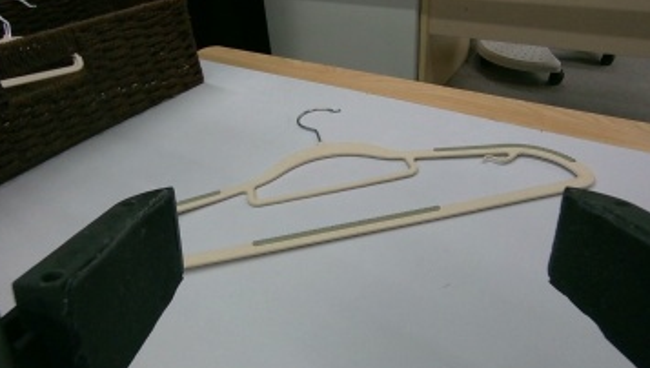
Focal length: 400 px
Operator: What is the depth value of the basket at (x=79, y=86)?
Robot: The depth is 17.0 in.
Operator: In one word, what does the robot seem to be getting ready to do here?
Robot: Grasping
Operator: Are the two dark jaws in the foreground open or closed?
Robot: Wide open
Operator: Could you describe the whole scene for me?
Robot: A cream clothes hanger with a metal hook and grey strips lies on a white surface with a wooden edge. Two dark gripper jaws reach in from the left and right, and a dark brown woven basket sits at the upper left. Behind the table are some furniture and what looks like the wheeled base of a chair.
